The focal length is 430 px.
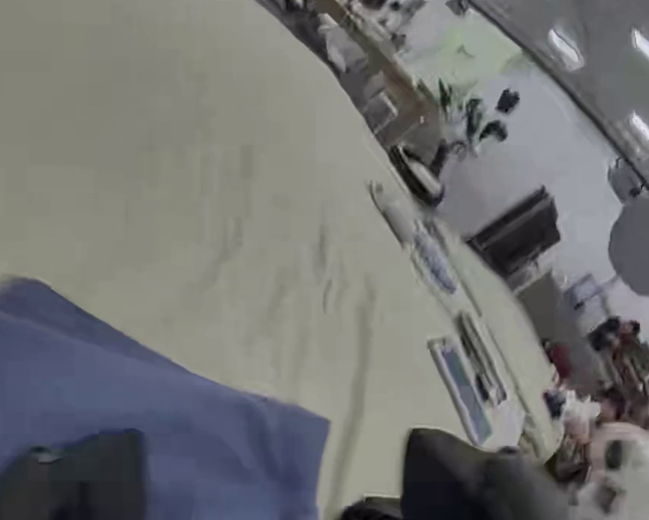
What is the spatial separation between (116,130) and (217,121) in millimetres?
156

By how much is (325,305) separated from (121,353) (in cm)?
22.1

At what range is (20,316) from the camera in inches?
6.08

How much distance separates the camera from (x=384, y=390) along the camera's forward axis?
1.290 feet

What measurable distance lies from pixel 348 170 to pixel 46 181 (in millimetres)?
549

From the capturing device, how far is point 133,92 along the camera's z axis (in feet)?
1.054

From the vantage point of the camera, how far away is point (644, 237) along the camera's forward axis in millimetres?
2974

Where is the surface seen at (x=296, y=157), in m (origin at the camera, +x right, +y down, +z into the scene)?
(-0.035, -0.133, 0.542)

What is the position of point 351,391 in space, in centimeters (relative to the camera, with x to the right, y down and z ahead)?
(2.4, 10.9, 34.8)

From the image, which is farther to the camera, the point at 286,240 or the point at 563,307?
the point at 563,307

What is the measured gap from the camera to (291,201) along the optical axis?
1.485 feet

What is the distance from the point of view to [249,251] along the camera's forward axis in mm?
338

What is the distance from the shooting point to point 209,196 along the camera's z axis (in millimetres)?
334

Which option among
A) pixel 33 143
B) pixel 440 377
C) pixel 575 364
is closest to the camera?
pixel 33 143

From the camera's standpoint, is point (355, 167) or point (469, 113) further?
point (469, 113)

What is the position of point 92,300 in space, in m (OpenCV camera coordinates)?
(-0.117, 0.022, 0.194)

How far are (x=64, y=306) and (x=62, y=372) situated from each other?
0.121 feet

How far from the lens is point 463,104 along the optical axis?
4098 millimetres

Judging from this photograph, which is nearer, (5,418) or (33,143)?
(5,418)

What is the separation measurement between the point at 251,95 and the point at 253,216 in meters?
0.260

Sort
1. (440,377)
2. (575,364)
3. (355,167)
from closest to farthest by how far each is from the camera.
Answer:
1. (440,377)
2. (355,167)
3. (575,364)

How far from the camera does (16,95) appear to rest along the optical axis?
0.209 meters

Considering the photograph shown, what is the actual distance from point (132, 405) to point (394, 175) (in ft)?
3.093
